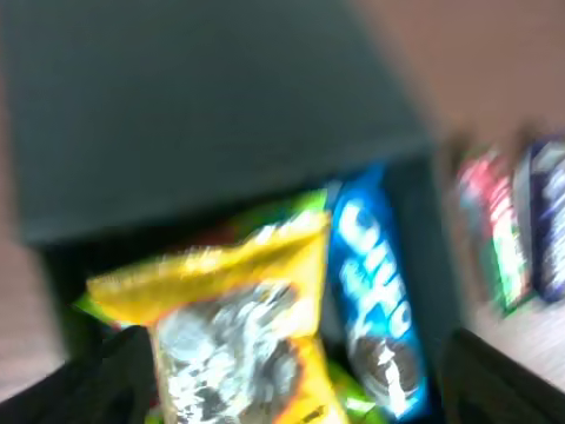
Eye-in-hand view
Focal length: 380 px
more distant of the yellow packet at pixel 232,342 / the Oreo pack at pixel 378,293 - the Oreo pack
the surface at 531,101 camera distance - 34.6 cm
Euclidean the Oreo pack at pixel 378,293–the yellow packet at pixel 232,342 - 9.8 cm
